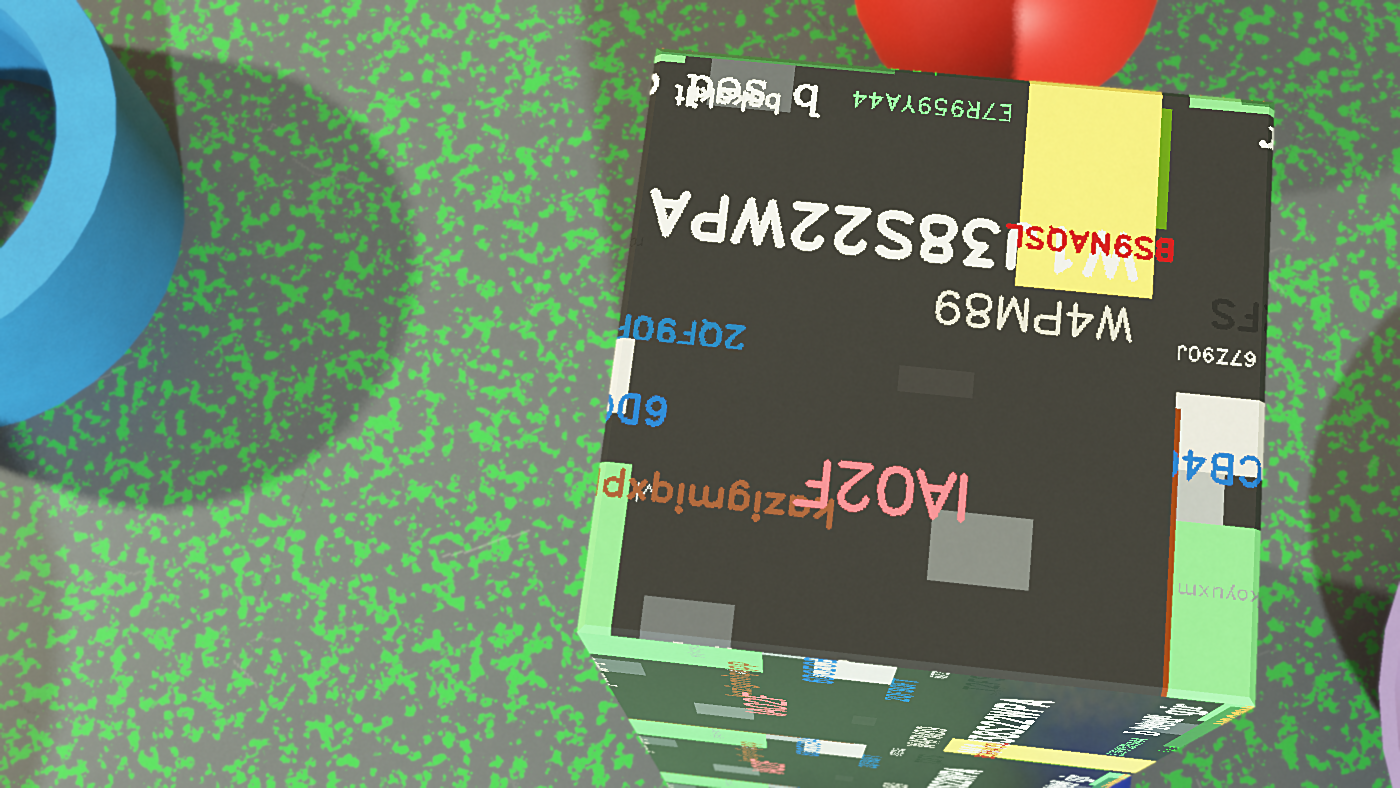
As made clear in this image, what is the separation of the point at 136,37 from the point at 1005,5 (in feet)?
0.69

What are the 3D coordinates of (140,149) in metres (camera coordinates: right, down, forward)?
(-0.121, -0.053, 0.411)

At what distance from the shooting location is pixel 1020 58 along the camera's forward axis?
393 millimetres

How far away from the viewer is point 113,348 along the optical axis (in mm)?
425

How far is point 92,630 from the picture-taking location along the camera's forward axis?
412mm

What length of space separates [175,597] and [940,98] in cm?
25.3

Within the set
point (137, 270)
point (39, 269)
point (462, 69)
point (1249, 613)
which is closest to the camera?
point (1249, 613)

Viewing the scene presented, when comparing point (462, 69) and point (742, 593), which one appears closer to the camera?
point (742, 593)

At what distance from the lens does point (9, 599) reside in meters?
0.41

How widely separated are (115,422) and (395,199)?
0.08 m

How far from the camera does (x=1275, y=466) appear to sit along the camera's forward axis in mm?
413

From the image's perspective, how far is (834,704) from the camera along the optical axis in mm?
235

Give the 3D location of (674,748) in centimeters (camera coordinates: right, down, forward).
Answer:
(-0.4, 5.7, 30.7)

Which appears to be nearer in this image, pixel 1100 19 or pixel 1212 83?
pixel 1100 19

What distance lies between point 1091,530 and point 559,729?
218 mm

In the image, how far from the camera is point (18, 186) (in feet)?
1.46

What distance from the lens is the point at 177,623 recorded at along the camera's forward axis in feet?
1.35
